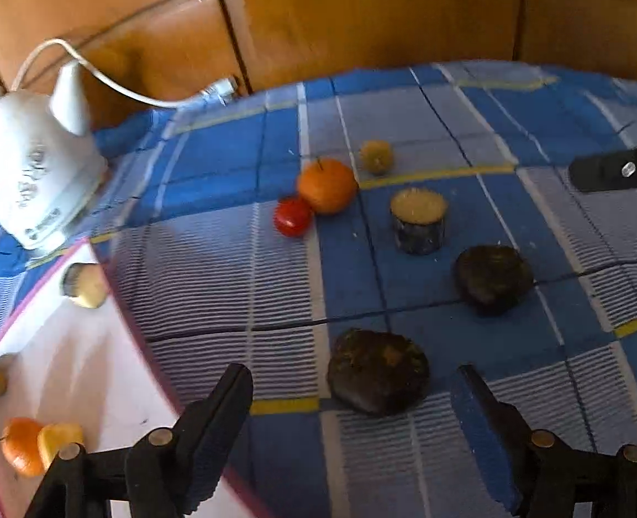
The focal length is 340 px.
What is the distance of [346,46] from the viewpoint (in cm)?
37.7

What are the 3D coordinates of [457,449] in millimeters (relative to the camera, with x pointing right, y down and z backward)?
(63, 89, -131)

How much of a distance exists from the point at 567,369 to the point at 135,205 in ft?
1.17

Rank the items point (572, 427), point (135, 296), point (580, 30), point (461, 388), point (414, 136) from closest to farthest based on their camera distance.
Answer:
1. point (461, 388)
2. point (572, 427)
3. point (135, 296)
4. point (414, 136)
5. point (580, 30)

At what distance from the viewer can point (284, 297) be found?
0.20 meters

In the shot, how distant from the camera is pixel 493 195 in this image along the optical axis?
0.738 feet

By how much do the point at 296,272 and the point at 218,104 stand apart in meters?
0.30

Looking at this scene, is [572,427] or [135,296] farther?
[135,296]

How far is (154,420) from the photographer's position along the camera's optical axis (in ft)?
0.53

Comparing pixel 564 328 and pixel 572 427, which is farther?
pixel 564 328

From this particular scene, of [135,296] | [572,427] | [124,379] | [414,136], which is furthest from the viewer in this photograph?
[414,136]

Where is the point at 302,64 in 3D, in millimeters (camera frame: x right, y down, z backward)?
(-26, -255, -394)

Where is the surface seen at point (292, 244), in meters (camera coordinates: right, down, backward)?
(-0.017, -0.010, -0.227)

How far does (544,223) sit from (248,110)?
32.5 cm

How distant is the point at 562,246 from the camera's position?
0.19 m

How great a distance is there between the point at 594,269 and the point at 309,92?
33.8 centimetres

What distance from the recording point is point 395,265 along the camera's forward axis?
0.20 metres

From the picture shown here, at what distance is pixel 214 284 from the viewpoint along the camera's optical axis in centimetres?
21.5

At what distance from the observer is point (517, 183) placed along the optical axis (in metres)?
0.23

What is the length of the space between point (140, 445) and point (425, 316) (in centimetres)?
15.4

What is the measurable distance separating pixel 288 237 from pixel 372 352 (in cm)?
11.1

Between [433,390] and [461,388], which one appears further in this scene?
[433,390]

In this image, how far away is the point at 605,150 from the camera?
24.0 cm
